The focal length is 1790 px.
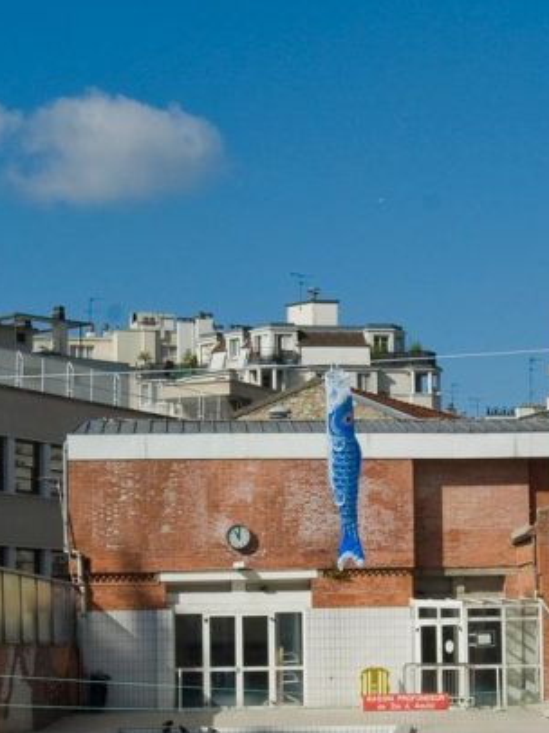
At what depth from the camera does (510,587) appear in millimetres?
37953

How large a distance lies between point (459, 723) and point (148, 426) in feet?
39.3

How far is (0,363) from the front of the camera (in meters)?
53.4

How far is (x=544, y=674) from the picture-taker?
36.3 m

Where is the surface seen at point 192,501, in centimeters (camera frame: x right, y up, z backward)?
(-174, -285, -3782)

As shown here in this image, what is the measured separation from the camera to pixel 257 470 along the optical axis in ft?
124

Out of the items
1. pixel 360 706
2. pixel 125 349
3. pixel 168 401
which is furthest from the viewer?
pixel 125 349

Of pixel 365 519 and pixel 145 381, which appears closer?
pixel 365 519

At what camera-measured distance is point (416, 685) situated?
1455 inches

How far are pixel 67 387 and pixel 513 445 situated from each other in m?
19.4

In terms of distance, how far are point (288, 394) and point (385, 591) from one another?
20466 mm

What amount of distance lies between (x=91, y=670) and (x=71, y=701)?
4.99ft

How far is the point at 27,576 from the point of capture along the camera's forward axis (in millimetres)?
33613

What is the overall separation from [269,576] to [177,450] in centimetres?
333

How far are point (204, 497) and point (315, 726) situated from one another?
29.3 feet

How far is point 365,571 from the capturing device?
123ft

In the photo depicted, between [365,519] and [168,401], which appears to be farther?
[168,401]

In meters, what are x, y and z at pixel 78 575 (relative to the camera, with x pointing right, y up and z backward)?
(-4.14, -4.40, -37.61)

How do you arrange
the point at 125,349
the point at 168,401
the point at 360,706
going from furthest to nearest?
1. the point at 125,349
2. the point at 168,401
3. the point at 360,706

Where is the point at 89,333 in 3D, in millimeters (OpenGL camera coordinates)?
(-8241, 1443, -80434)

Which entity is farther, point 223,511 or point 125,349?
point 125,349

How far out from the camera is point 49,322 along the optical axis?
2959 inches

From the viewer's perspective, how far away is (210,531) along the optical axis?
37.7m
